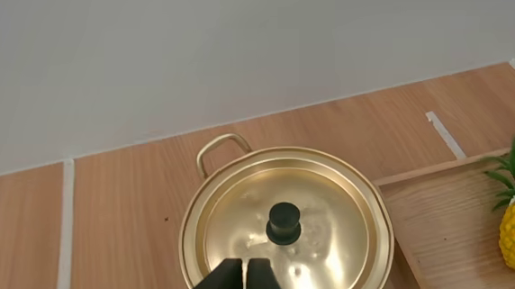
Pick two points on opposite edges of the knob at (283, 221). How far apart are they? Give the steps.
Real size ≈ 3.4 cm
Opposite edges: (283, 203), (283, 245)
Size in the image = 245 - 203 = 42 px
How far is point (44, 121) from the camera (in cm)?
36.8
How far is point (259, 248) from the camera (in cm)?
27.2
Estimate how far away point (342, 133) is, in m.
0.435
